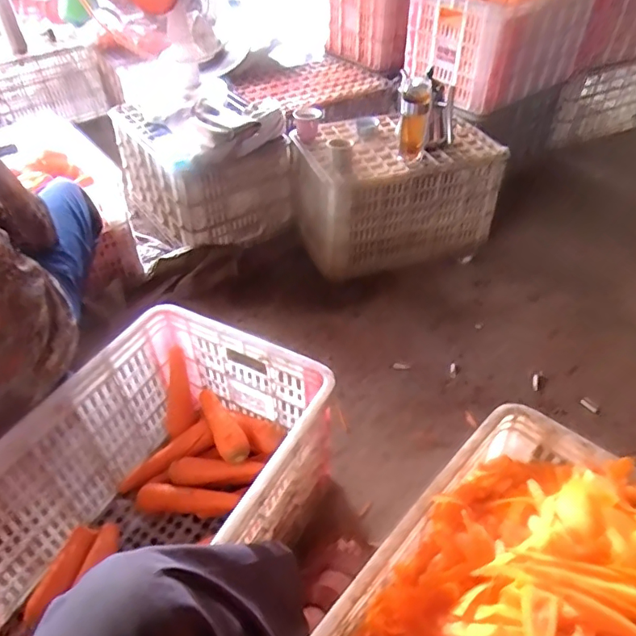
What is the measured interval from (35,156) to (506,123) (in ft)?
4.847

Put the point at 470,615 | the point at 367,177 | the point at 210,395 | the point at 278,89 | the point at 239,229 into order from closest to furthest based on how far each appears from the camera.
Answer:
1. the point at 470,615
2. the point at 210,395
3. the point at 367,177
4. the point at 239,229
5. the point at 278,89

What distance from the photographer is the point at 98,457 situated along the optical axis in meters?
0.893

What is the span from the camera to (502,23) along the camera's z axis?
55.61 inches

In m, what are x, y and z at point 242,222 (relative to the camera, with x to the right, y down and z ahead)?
(-0.215, -0.273, 1.487)

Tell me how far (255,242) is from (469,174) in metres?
0.624

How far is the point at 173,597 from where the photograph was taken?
398 mm

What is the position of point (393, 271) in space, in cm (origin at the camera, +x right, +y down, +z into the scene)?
(21.4, -13.2, 147.8)

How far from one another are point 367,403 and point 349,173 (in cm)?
57.1

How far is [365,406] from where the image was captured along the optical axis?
108.9 centimetres

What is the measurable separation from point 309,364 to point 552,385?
63.9 cm

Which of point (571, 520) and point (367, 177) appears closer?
point (571, 520)

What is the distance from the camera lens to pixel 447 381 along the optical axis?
1140mm

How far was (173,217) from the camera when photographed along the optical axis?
146.2 cm

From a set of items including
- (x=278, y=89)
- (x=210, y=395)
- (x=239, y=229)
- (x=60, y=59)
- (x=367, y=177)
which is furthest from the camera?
(x=60, y=59)

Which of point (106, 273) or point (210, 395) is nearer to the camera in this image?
point (210, 395)

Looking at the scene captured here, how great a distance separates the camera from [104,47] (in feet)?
6.622

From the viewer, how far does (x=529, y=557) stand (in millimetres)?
570

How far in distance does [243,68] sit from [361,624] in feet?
5.763

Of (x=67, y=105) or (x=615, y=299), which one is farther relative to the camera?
(x=67, y=105)

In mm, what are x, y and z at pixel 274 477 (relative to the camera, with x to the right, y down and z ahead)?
(-57, 205, 671)

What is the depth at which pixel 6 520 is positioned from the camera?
74.1 cm

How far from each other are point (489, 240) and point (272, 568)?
1200 millimetres
